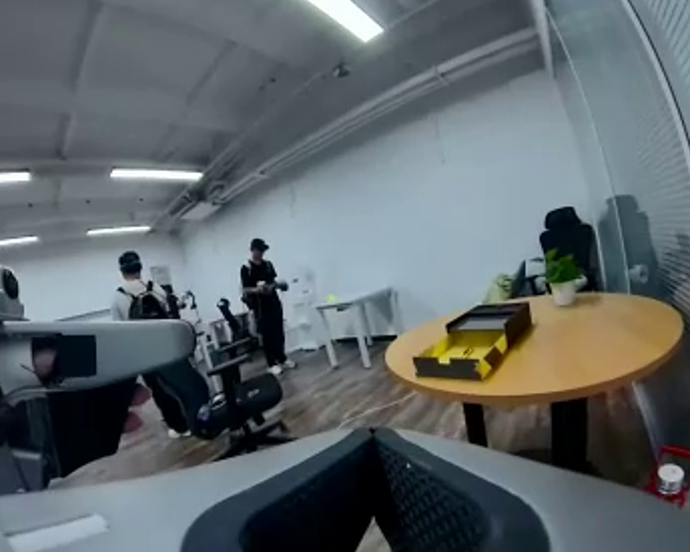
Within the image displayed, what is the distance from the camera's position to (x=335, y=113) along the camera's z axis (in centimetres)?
374.8

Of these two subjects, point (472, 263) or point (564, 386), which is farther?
point (472, 263)

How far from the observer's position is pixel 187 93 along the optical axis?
3.440m

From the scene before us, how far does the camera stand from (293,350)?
15.600ft

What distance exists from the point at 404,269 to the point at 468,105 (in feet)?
6.805

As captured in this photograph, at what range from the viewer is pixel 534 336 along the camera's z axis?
2.702 feet

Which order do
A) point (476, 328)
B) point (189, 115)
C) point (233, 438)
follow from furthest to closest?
point (189, 115), point (233, 438), point (476, 328)

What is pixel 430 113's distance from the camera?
10.431 ft

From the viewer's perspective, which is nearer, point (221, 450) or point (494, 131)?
point (221, 450)

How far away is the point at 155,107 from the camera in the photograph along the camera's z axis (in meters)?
3.390

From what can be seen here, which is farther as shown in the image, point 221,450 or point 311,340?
point 311,340

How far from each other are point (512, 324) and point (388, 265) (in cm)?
303.7

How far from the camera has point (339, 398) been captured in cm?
247.5

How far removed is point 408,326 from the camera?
378.8 cm

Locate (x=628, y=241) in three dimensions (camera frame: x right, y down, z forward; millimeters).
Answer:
(1446, -172, 1168)

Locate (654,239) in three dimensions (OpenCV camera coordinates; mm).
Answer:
(1160, -134, 805)

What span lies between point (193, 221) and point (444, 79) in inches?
252.38

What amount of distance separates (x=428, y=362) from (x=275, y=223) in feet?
15.249

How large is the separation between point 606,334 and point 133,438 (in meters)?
3.600

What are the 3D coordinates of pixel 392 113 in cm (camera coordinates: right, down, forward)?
(56.2, -203.7, 347.6)

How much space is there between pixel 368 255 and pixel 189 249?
17.611ft

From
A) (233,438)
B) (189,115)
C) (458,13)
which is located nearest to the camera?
(233,438)

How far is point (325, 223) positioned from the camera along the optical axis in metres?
4.371
